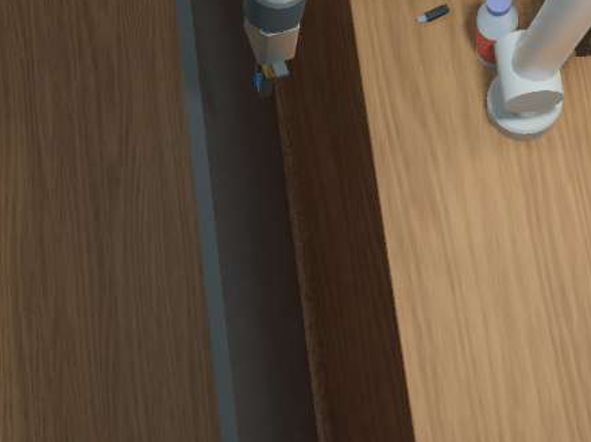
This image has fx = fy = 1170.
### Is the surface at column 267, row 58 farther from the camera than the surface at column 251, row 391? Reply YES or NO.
NO

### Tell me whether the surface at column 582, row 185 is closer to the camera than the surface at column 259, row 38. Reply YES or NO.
NO

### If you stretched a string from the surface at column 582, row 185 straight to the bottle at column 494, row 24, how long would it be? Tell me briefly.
It comes to 0.8 feet.

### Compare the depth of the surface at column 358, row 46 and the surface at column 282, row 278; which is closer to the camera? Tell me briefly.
The nearer one is the surface at column 358, row 46.

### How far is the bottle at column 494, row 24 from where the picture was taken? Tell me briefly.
That's 4.7 feet.

